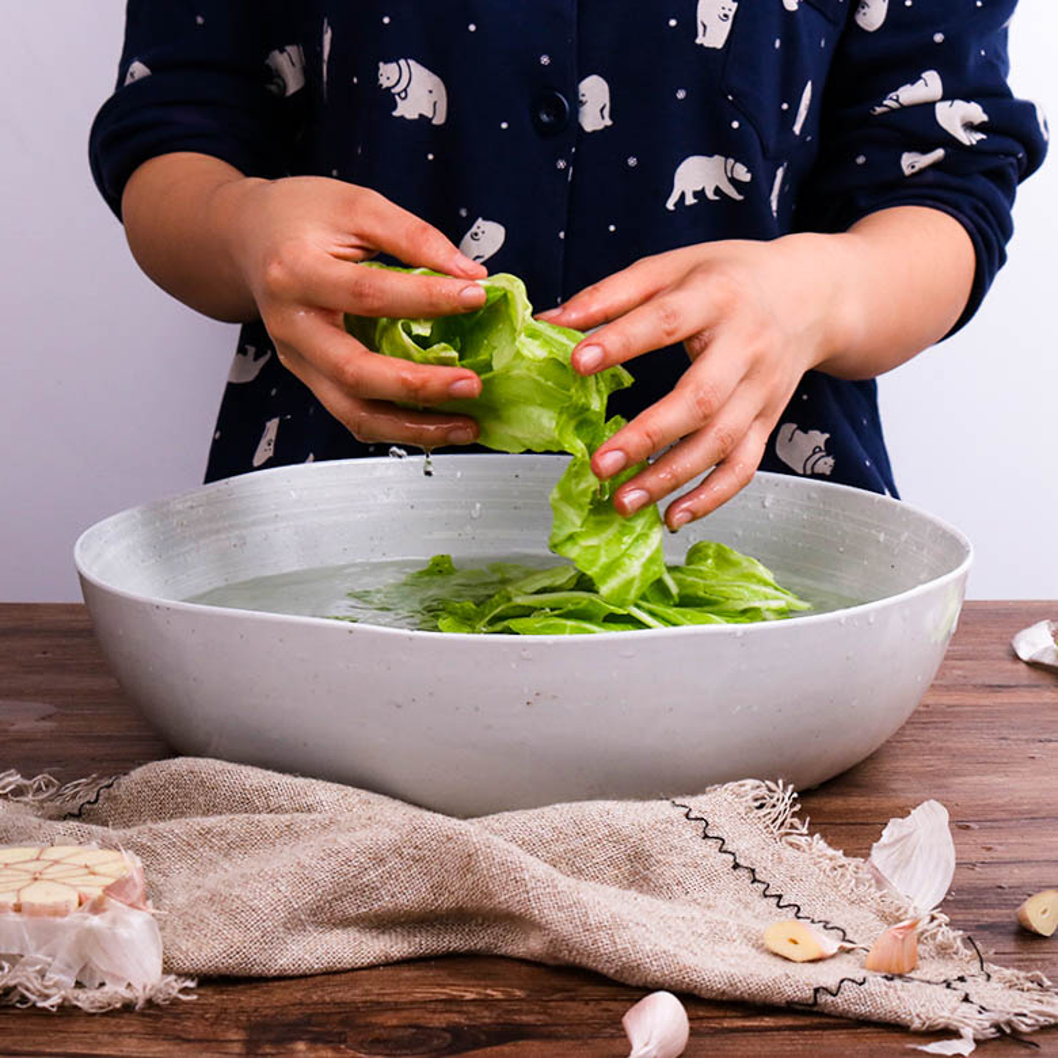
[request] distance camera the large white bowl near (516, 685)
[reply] 94.7 cm
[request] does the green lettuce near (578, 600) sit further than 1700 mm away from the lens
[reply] no
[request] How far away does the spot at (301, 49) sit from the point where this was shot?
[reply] 145.9 cm
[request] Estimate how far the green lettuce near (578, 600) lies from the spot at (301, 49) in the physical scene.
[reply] 55.1 cm
